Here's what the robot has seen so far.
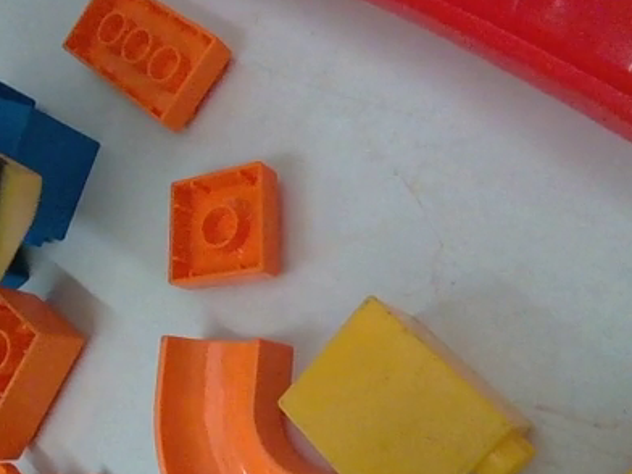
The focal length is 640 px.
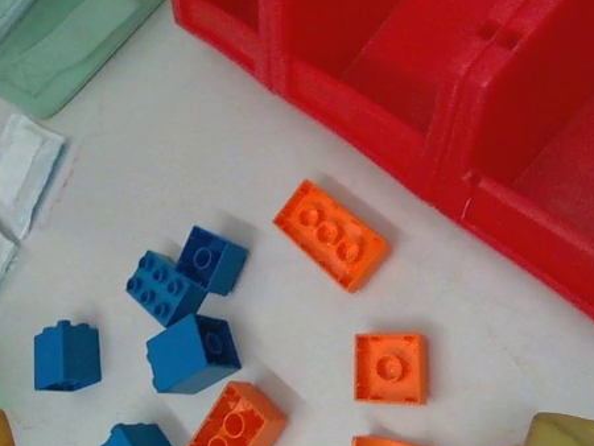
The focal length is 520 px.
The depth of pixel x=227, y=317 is 31 cm.
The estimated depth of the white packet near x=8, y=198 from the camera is 47 cm.
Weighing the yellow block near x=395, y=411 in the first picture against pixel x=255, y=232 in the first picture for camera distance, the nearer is the yellow block near x=395, y=411 in the first picture.
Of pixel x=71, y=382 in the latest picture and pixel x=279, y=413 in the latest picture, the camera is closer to pixel x=279, y=413 in the latest picture.
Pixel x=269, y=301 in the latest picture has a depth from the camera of 30 cm.
